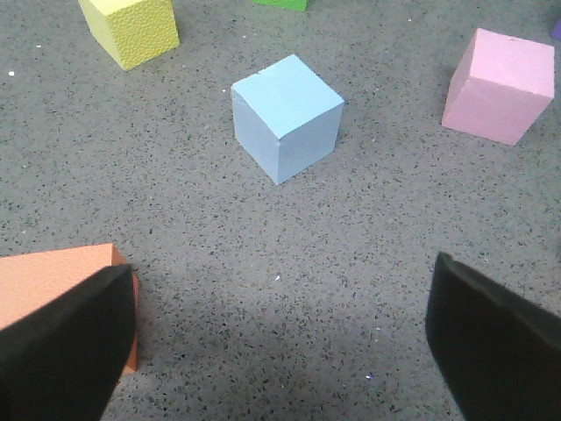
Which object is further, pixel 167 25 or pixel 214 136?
pixel 167 25

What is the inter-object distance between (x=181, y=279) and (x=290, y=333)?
8.3 centimetres

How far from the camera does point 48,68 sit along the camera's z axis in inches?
15.61

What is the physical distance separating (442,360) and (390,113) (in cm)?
31.2

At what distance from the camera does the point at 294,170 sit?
1.109ft

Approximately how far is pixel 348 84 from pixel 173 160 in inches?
6.91

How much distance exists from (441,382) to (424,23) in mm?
349

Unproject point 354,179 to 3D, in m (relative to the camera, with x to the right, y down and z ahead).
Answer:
(0.059, -0.009, 0.345)

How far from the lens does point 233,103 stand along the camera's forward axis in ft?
1.062

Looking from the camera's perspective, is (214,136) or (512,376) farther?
(214,136)

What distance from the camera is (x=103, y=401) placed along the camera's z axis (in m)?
0.087

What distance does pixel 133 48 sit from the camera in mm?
386

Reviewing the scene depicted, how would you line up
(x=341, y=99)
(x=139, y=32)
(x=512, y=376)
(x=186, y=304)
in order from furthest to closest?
(x=139, y=32), (x=341, y=99), (x=186, y=304), (x=512, y=376)

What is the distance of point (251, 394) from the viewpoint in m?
0.261

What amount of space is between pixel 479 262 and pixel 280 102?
184mm

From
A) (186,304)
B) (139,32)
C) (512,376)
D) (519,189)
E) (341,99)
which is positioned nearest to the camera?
(512,376)

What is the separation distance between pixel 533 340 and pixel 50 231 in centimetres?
31.8

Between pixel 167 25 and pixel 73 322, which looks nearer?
pixel 73 322

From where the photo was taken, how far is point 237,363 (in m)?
0.270

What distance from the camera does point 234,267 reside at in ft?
0.993

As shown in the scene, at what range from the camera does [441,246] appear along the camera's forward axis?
317 mm

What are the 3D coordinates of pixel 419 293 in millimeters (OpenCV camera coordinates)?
(95, 71, 298)

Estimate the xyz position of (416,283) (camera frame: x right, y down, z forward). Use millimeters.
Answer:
(95, 65, 301)
